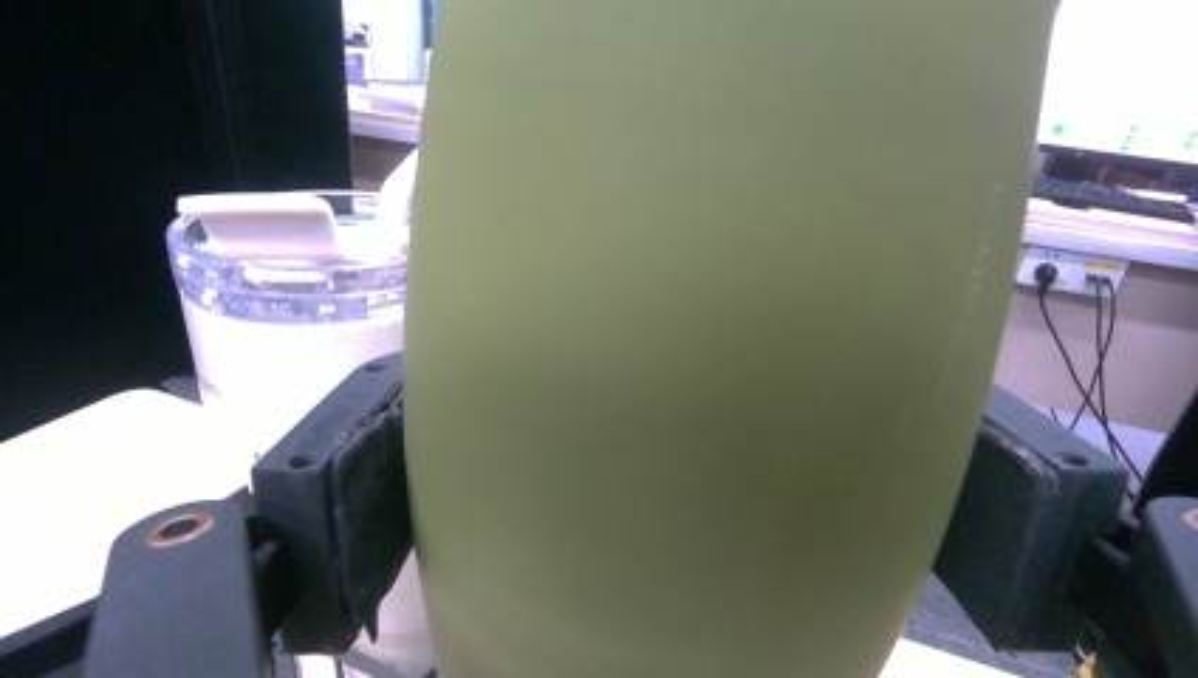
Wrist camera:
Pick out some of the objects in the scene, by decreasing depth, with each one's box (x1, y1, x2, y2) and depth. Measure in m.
1. computer monitor: [1037, 0, 1198, 192]; 1.331 m
2. black keyboard: [1031, 175, 1195, 223]; 1.322 m
3. white power strip: [1014, 246, 1127, 297]; 1.200 m
4. white tumbler: [167, 192, 407, 458]; 0.179 m

